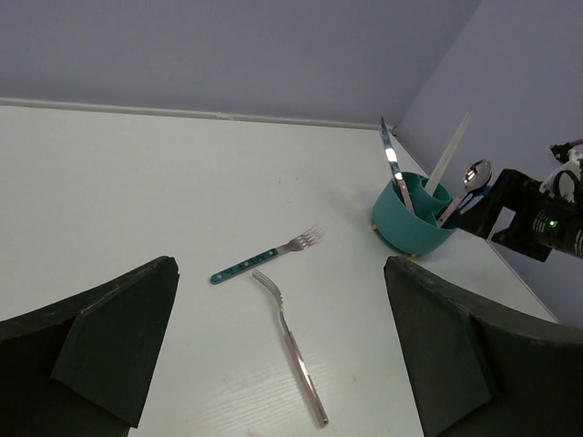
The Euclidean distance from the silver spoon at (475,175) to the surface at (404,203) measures 12 cm.
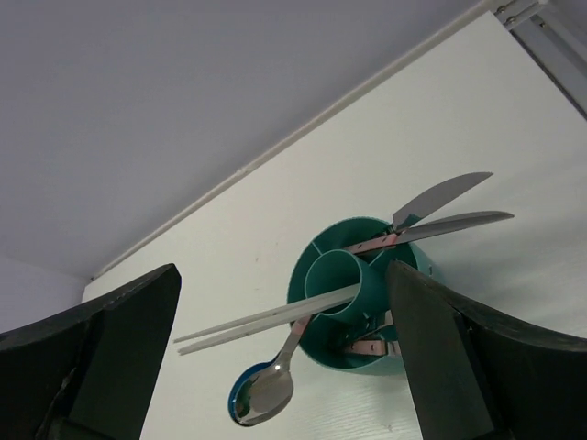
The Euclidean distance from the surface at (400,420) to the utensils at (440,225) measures 21 cm.
